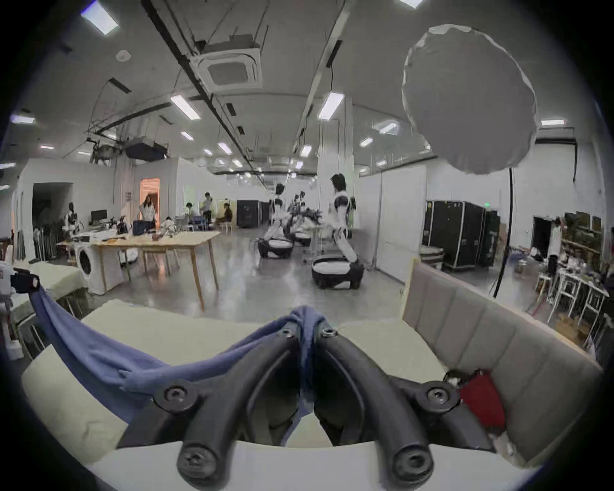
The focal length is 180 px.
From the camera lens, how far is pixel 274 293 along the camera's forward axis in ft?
7.240

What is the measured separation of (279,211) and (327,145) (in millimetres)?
3336

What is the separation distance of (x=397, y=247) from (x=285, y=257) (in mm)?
2203

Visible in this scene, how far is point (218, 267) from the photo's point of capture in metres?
3.092

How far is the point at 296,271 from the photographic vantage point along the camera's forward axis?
3.044 metres

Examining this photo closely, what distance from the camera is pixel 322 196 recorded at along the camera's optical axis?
218.11 inches

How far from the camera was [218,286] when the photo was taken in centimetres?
227.5

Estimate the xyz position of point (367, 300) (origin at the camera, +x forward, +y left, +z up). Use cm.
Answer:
(207.9, -74.4, -66.9)

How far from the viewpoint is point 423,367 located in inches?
20.89

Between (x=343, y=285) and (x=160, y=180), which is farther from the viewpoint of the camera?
(x=160, y=180)

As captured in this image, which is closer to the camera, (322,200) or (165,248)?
(165,248)

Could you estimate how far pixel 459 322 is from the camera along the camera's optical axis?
19.76 inches

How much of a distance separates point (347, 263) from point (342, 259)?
0.163m

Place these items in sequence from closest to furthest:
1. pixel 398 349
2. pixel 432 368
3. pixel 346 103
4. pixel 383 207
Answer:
pixel 432 368 < pixel 398 349 < pixel 383 207 < pixel 346 103

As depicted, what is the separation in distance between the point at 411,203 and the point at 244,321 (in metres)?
2.571

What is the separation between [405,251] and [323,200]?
3583 mm

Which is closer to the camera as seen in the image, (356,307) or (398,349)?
(398,349)

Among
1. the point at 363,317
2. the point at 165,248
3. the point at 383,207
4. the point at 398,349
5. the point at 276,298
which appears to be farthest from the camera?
the point at 383,207

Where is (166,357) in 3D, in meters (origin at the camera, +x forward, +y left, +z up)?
(0.514, 0.590, -0.469)

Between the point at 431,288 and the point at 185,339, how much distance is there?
118.4cm

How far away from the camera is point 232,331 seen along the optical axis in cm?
78.8

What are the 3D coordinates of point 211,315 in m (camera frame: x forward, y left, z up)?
(1.598, 0.972, -0.713)

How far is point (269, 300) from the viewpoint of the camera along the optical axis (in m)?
2.026
